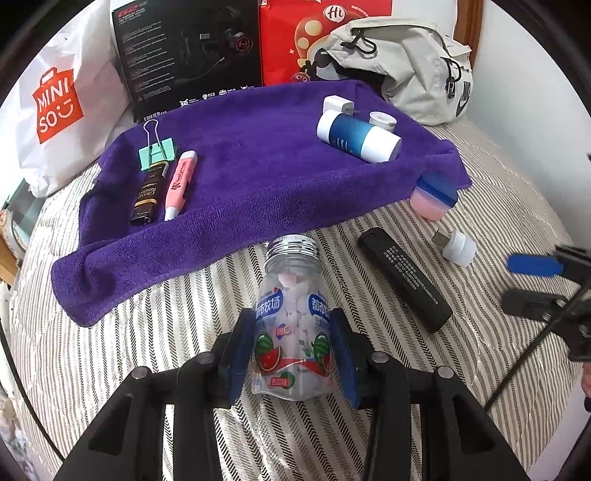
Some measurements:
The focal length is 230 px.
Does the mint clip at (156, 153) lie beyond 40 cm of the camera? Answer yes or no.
No.
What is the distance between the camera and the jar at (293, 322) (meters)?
0.094 m.
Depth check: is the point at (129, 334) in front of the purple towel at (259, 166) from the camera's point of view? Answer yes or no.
Yes.
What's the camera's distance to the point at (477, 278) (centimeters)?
13.6 cm.
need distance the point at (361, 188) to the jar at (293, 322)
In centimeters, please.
10.1 cm.
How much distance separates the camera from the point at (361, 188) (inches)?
5.7 in.
